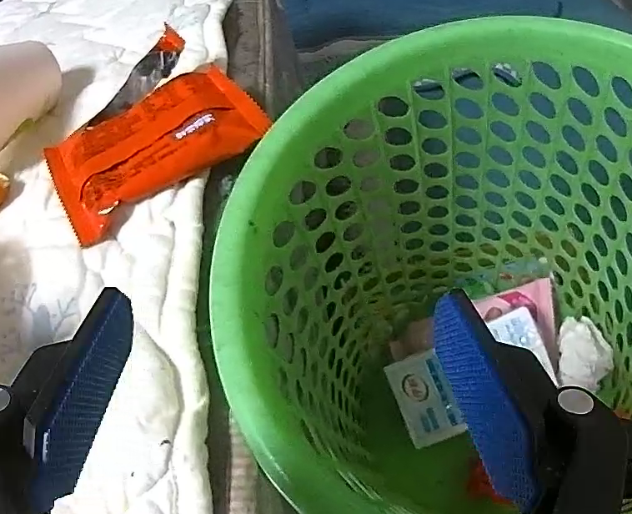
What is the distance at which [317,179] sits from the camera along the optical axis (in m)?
0.238

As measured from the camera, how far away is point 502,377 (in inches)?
3.46

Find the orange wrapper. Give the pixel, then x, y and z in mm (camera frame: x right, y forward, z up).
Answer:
(154,143), at (-76, 230, 52)

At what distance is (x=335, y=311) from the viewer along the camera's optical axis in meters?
0.296

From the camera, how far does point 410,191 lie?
0.305 metres

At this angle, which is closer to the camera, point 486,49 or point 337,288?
point 486,49

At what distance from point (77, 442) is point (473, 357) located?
7.6cm

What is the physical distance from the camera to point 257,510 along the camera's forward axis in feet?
0.508

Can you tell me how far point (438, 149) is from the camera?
0.950 feet

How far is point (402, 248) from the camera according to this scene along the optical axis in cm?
33.8

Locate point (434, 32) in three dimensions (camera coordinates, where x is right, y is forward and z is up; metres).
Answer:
(0.062, 0.240, 0.112)

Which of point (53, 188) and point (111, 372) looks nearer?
point (111, 372)

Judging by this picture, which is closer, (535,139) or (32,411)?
(32,411)

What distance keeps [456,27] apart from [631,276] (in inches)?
8.07

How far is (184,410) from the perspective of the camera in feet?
0.548

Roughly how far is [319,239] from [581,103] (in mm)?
166

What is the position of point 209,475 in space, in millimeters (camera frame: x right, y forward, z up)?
(-33, 158, -74)

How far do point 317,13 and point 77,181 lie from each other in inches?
32.00
